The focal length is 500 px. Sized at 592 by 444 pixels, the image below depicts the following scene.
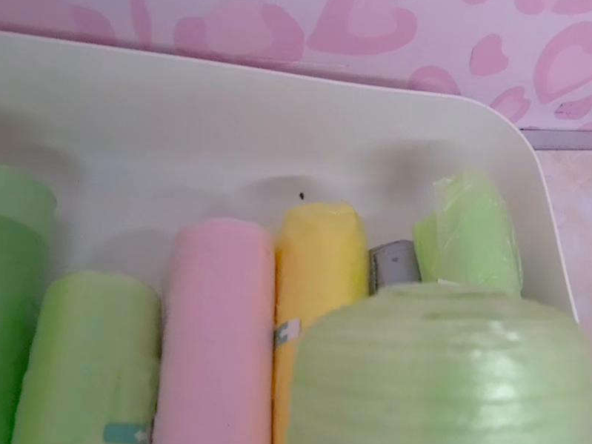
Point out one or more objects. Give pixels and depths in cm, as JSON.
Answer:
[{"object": "cream-white storage box", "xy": [211, 88], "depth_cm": 29.8}]

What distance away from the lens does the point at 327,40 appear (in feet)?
1.12

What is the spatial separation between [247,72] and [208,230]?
8.0 centimetres

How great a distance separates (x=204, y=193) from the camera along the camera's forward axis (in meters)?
0.34

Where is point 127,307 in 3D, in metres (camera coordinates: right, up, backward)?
(-0.071, -0.038, -0.256)

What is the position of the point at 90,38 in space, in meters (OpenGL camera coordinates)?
(-0.105, 0.093, -0.337)

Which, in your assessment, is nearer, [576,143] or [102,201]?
[102,201]

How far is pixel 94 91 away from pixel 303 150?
4.27 inches

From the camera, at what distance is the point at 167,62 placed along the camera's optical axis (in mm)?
288

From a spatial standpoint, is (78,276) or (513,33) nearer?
(78,276)

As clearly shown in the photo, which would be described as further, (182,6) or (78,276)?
(182,6)

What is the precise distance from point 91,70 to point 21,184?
2.40 inches

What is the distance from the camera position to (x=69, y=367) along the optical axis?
0.778 feet

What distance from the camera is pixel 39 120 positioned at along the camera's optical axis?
0.32 metres

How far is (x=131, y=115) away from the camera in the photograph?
0.31 meters

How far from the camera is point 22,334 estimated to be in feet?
0.85

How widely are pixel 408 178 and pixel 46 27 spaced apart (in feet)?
0.70

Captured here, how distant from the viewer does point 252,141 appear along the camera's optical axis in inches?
12.89
